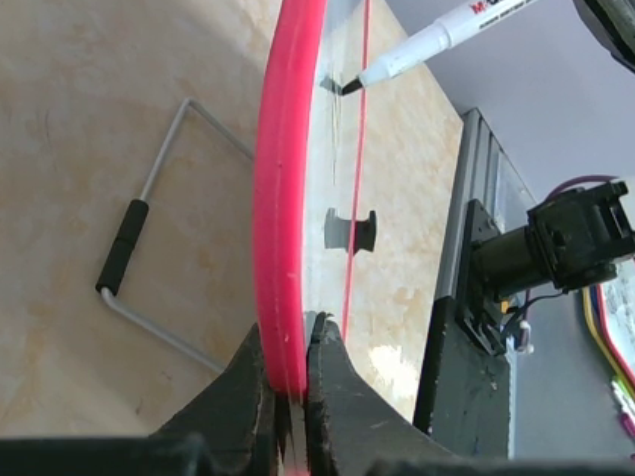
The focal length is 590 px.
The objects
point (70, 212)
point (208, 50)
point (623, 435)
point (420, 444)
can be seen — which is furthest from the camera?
point (623, 435)

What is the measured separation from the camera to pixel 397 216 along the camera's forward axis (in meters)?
0.531

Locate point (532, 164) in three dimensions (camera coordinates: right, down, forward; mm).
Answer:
(307, -105, 865)

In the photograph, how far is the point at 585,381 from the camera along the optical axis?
2.527 ft

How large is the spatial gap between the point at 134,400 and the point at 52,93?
15.1cm

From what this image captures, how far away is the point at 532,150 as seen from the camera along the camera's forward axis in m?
0.853

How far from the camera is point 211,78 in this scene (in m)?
0.382

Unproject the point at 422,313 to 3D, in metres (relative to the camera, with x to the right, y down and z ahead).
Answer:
(0.088, 0.064, 0.505)

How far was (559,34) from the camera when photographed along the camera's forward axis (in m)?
0.751

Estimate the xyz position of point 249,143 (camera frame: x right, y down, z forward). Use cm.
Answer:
(-4.5, -6.2, 38.9)

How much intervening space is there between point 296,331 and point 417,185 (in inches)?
20.12

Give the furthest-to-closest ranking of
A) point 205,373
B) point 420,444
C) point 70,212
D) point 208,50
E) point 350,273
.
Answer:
point 350,273 > point 208,50 > point 205,373 > point 70,212 > point 420,444

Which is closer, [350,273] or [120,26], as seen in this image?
[120,26]

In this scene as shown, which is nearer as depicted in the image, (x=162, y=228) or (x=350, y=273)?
(x=162, y=228)

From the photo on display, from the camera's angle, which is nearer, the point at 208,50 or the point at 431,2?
the point at 208,50

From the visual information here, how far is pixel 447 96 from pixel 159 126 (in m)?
0.585

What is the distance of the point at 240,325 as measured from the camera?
12.78 inches

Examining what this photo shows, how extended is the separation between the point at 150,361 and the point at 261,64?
0.252 meters

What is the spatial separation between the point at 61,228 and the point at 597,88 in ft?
2.388

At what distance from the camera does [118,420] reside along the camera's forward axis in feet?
0.809

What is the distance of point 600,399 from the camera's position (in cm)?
79.6

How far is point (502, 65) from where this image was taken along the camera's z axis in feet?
2.600

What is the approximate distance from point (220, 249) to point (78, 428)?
13.1cm
